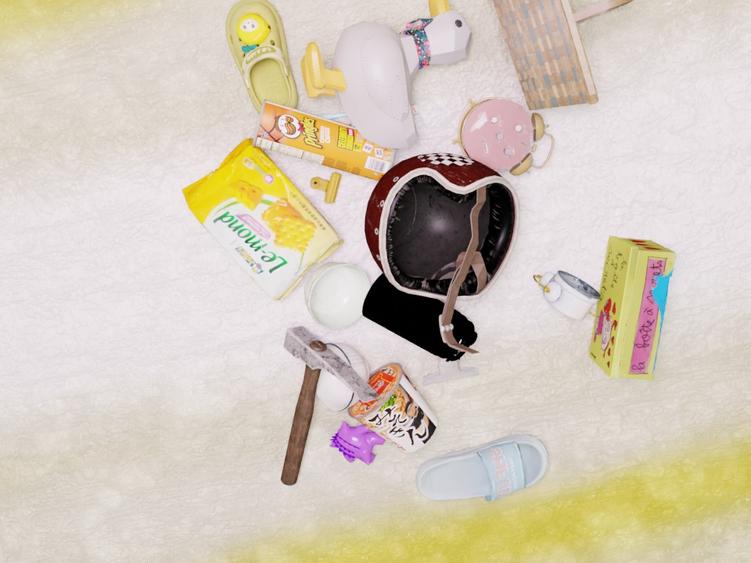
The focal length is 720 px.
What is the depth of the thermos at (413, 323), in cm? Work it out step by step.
Opposite edges: (369, 289), (472, 344)
True size across the line of sight ~ 19.7 cm
Size in pixels = sqrt((472 - 369)**2 + (344 - 289)**2) = 117 px
Depth = focal length * true size / size in pixels = 720 * 19.7 / 117 = 121.2 cm
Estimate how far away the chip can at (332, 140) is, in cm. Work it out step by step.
Opposite edges: (258, 122), (393, 162)
True size across the line of sight ~ 22.3 cm
Size in pixels = sqrt((393 - 258)**2 + (162 - 122)**2) = 141 px
Depth = focal length * true size / size in pixels = 720 * 22.3 / 141 = 113.9 cm
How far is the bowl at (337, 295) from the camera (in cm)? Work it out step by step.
Opposite edges: (337, 262), (337, 329)
True size across the line of sight ~ 11.4 cm
Size in pixels = 329 - 262 = 67 px
Depth = focal length * true size / size in pixels = 720 * 11.4 / 67 = 122.5 cm
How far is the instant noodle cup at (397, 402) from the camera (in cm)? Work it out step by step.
Opposite edges: (368, 380), (436, 425)
True size across the line of sight ~ 14.3 cm
Size in pixels = sqrt((436 - 368)**2 + (425 - 380)**2) = 82 px
Depth = focal length * true size / size in pixels = 720 * 14.3 / 82 = 125.6 cm
